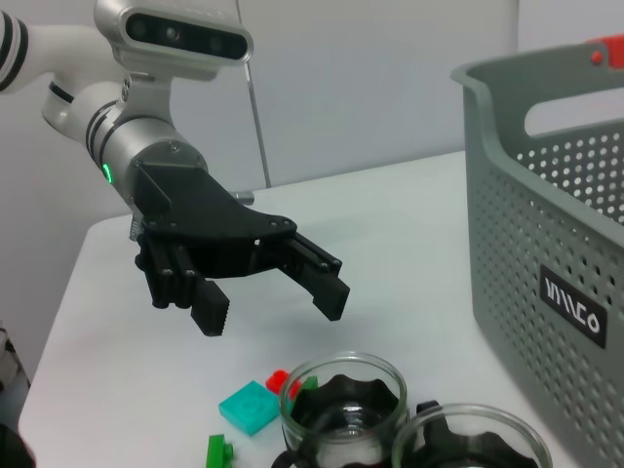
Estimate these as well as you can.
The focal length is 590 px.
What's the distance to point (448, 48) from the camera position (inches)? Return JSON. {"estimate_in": 30.3}
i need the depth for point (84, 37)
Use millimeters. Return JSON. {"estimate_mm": 447}
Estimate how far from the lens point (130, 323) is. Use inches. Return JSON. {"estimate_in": 20.8}
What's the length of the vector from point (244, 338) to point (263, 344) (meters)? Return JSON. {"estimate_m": 0.021}
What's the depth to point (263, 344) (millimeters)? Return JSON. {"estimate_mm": 468}
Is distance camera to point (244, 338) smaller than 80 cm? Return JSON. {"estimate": true}
